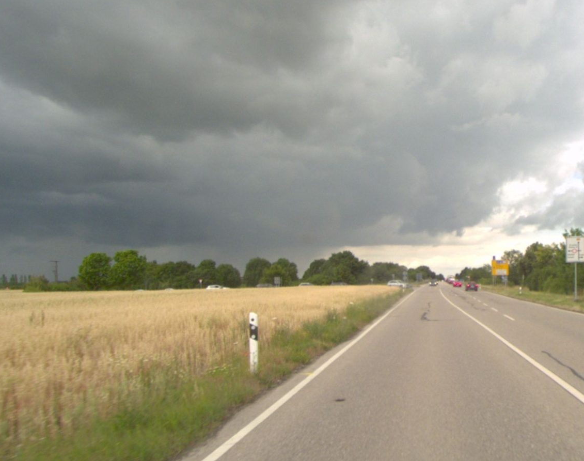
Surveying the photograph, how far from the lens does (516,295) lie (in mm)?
40202

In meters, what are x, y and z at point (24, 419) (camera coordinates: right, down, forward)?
(-2.72, 2.07, 5.88)

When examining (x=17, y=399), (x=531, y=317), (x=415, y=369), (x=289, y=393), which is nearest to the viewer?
(x=17, y=399)

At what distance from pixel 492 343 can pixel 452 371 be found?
149 inches

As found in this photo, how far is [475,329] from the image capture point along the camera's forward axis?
548 inches

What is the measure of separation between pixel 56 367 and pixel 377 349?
6.51 meters

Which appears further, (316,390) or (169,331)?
(169,331)

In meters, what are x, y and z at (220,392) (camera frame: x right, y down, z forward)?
(-0.93, 2.30, 7.02)

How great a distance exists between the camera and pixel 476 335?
12325 millimetres

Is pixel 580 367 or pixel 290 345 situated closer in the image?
pixel 580 367

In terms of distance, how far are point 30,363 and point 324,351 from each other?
5.46 meters

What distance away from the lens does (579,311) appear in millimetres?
20211

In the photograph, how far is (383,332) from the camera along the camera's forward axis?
14.9 meters

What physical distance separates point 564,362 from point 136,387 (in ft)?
23.3

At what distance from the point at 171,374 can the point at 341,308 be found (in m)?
12.0

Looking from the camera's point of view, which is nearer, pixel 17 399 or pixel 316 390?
pixel 17 399

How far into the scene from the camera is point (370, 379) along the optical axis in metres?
7.80

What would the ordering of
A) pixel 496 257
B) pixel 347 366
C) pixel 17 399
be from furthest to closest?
pixel 496 257 → pixel 347 366 → pixel 17 399

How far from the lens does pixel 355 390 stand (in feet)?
23.4

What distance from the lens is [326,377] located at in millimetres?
8275

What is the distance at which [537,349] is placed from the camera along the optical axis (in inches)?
365

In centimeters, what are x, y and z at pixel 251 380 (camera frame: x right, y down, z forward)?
(-54, 231, 749)

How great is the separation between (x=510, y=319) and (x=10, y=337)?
15.4 metres
